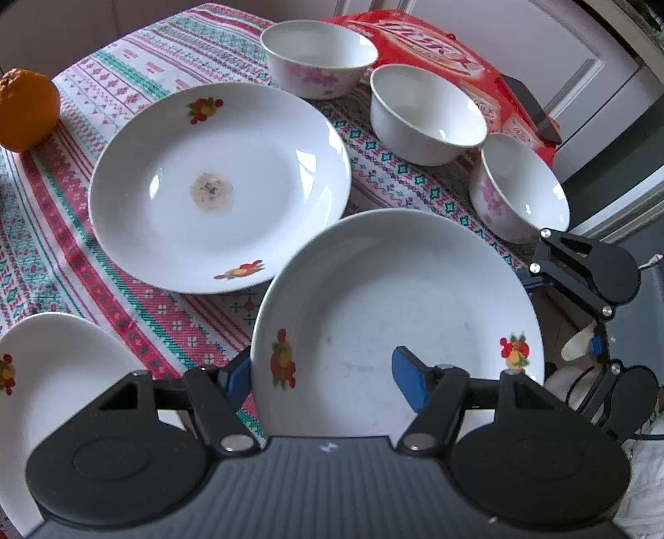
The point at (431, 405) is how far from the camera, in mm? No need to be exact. 74 mm.
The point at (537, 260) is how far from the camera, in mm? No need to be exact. 183 mm.
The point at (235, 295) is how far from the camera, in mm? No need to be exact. 186 mm.
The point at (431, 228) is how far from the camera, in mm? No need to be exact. 180 mm.
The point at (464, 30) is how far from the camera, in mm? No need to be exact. 492 mm.
